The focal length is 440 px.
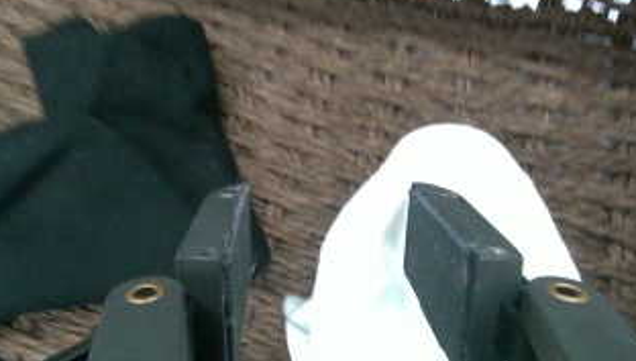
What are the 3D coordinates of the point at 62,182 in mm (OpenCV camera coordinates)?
(-79, 1, 133)

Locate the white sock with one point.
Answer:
(365, 290)

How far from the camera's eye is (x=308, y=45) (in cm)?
17.4

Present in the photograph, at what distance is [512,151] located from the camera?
152mm

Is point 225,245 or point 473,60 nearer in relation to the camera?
point 225,245

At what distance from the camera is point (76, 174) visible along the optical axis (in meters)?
0.134

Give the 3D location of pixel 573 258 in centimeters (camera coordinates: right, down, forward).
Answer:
(7.8, 2.4, 13.9)

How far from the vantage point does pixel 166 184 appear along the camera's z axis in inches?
5.51

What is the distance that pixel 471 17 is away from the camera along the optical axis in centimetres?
17.0

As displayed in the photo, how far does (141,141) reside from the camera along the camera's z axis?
142 mm

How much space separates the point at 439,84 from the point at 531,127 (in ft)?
0.112

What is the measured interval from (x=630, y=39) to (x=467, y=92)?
5.8cm

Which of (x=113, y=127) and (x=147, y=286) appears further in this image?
(x=113, y=127)

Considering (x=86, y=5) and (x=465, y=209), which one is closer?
(x=465, y=209)

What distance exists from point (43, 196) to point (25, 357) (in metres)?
0.057

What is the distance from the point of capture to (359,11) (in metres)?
0.177

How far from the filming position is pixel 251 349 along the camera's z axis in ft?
0.459

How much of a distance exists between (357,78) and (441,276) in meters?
0.103
